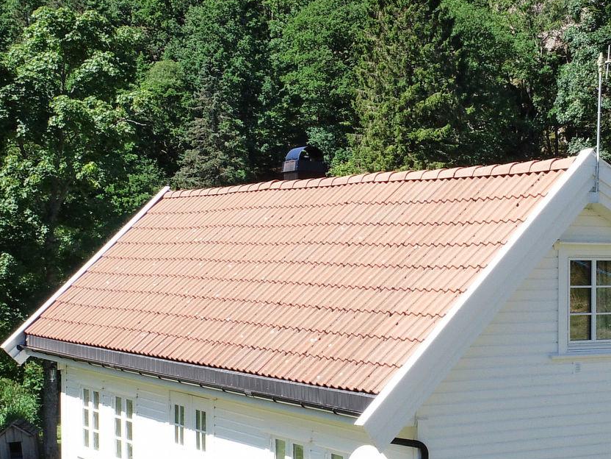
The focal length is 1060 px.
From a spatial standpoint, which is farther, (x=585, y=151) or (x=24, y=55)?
(x=24, y=55)

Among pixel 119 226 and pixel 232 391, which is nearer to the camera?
pixel 232 391

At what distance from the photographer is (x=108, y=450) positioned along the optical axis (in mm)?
16300

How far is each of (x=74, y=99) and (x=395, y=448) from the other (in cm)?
1895

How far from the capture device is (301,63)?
200 feet

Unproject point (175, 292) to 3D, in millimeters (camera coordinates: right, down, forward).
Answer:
(-1797, 888, 15239)

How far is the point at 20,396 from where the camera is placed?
32092 millimetres

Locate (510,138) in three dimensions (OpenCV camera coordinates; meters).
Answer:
(10.54, -4.67, 53.62)

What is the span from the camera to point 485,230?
35.8 feet

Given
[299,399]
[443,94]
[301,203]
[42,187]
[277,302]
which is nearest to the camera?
[299,399]

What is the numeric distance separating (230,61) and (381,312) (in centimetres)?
5562

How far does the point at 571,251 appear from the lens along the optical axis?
426 inches

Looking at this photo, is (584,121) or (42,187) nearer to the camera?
(42,187)

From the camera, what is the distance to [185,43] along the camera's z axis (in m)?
71.8

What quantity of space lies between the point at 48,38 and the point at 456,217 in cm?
1824

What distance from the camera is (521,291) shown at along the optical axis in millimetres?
10508

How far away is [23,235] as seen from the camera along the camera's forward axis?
26836 millimetres

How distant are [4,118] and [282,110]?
119 feet

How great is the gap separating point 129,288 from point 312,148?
142 feet

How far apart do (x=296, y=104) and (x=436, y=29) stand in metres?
15.3

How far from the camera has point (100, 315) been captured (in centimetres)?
1628

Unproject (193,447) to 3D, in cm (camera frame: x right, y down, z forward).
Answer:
(-139, 276, 1365)

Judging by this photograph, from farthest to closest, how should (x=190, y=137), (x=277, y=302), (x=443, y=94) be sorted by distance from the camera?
(x=190, y=137), (x=443, y=94), (x=277, y=302)
